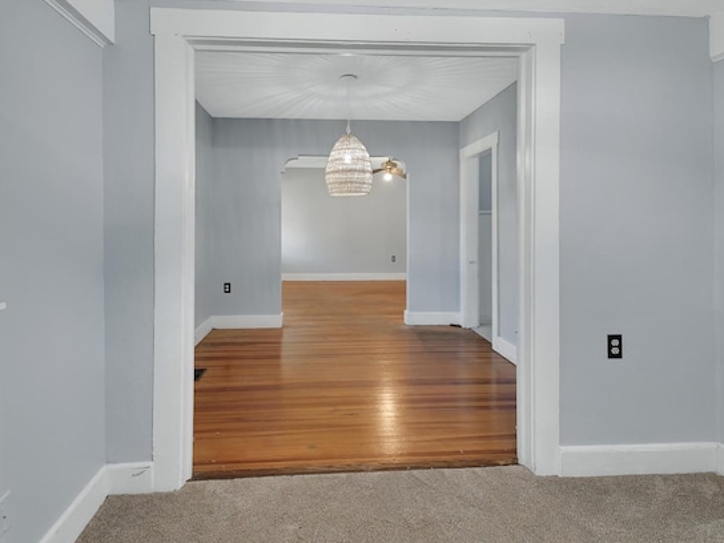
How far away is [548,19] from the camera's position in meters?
2.26

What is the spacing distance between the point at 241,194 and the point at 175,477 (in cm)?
402

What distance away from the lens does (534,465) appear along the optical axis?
2337 millimetres

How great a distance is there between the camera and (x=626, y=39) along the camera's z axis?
2317 mm

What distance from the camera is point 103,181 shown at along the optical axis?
2.10 metres

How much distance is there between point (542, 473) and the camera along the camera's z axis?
2.33m

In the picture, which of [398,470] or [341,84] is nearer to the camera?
[398,470]

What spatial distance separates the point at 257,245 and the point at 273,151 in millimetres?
1097

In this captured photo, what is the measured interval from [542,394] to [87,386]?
1.95 m

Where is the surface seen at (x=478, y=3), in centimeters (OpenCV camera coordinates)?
(50, -116, 218)

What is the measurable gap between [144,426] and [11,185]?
1.17 m

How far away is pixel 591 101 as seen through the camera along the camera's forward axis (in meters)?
2.32

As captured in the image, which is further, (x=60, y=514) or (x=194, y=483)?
(x=194, y=483)

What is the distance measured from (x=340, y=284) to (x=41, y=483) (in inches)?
369

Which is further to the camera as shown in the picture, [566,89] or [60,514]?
[566,89]

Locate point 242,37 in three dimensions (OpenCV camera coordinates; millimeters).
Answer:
(-513, -1006, 2147)

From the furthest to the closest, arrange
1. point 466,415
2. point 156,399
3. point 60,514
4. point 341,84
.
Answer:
point 341,84 > point 466,415 > point 156,399 > point 60,514

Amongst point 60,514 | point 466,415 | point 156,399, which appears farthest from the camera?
point 466,415

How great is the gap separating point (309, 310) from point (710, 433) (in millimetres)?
5395

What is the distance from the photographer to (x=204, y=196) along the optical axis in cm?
524

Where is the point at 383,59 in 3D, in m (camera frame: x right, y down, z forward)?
(0.16, -1.51, 3.56)

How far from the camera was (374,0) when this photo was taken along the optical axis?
214 centimetres

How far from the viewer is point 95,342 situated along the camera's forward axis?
2035mm
